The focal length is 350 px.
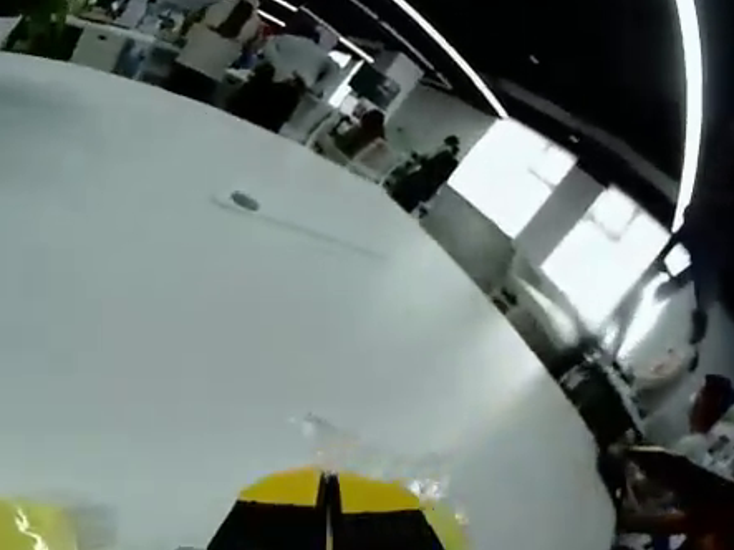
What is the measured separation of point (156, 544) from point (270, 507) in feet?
0.26

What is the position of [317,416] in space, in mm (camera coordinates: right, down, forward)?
(-32, 93, 215)

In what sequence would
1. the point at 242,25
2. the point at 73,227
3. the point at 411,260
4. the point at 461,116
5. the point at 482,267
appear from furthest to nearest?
1. the point at 461,116
2. the point at 242,25
3. the point at 482,267
4. the point at 411,260
5. the point at 73,227

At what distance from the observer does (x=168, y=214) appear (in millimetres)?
282

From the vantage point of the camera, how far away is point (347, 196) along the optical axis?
76.2 centimetres

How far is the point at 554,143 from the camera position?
425.5cm

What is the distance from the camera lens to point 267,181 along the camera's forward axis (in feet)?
1.70

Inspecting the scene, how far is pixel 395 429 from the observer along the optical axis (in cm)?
25.4

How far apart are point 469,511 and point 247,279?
0.27m

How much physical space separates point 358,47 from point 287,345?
676.3 centimetres

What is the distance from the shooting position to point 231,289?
0.26 meters

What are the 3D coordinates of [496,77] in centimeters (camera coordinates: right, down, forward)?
(180.7, -269.8, 399.0)

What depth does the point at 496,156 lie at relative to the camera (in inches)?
190.04

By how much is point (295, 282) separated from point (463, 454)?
227 millimetres

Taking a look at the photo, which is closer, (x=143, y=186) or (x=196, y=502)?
(x=196, y=502)

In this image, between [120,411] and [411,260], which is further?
[411,260]

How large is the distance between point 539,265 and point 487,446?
14.359 ft

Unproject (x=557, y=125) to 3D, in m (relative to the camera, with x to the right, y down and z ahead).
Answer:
(2.675, -2.103, 4.028)

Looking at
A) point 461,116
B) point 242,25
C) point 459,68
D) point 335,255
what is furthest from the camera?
point 461,116

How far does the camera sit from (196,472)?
13.2 centimetres

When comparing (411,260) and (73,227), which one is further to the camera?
(411,260)

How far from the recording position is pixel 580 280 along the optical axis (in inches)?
147.44

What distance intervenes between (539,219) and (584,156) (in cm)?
115.6
